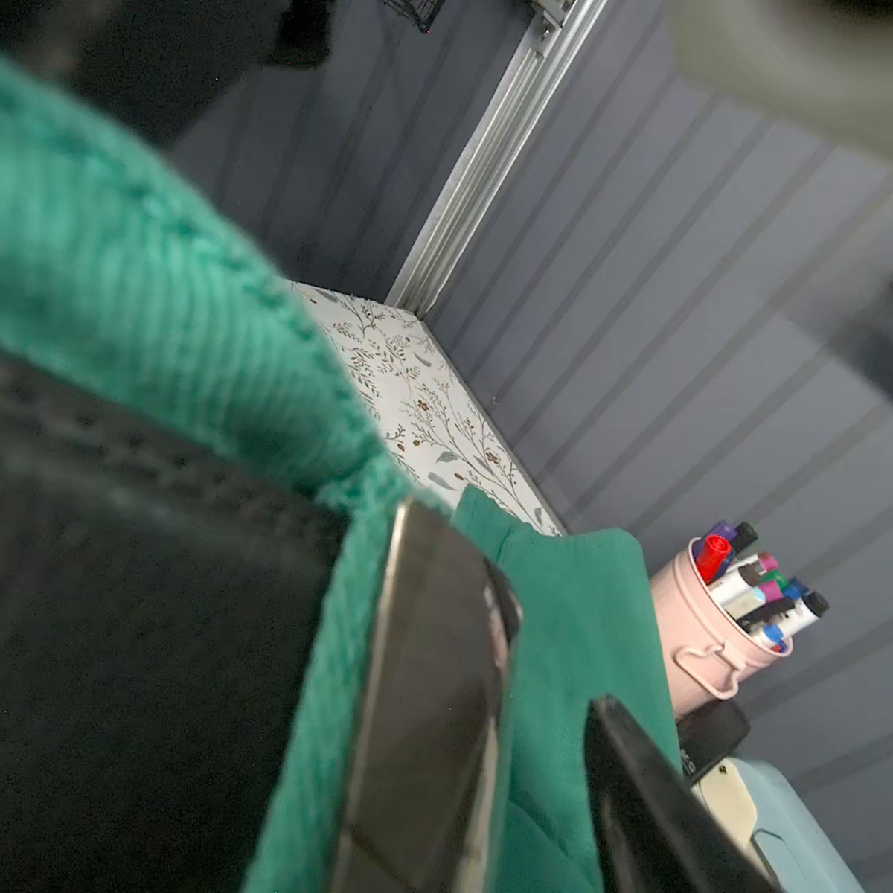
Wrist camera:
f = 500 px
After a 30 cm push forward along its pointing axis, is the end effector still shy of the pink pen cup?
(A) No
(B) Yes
A
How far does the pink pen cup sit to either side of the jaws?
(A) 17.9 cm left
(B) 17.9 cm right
B
